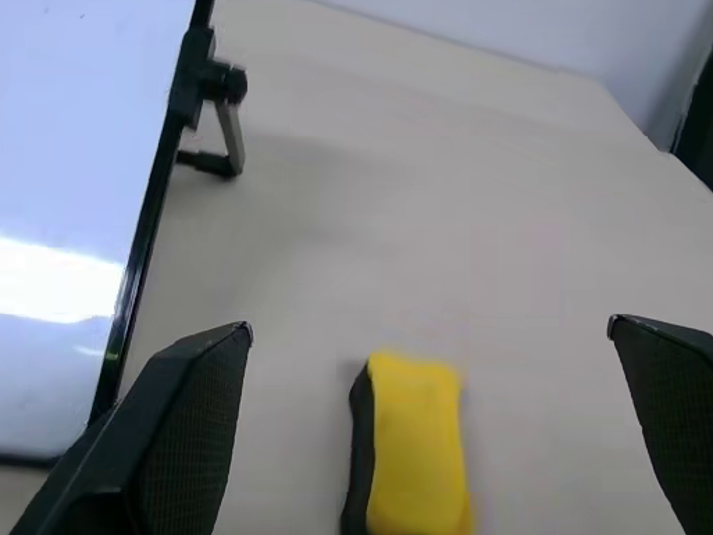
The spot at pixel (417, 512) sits 15.7 cm from the camera.
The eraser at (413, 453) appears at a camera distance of 17.4 cm.
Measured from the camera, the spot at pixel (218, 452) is 8.6 cm away.
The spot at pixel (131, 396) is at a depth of 7.0 cm.
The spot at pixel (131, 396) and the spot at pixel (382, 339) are 16.9 cm apart.
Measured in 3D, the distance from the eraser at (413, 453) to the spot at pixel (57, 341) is 11.2 cm.
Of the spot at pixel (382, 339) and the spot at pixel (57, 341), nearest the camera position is the spot at pixel (57, 341).
